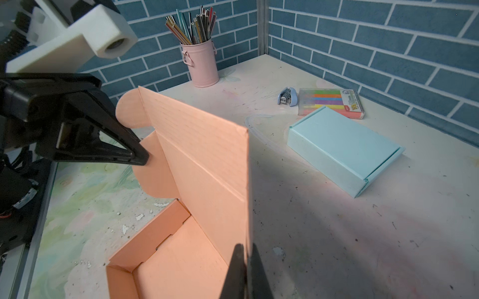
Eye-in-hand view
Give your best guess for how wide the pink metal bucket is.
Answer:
8.6 cm.
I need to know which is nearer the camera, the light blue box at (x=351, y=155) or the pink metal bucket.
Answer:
The light blue box.
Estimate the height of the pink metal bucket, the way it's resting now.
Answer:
10.7 cm.
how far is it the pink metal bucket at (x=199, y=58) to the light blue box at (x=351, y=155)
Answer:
46.5 cm.
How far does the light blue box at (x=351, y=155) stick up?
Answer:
4.4 cm.
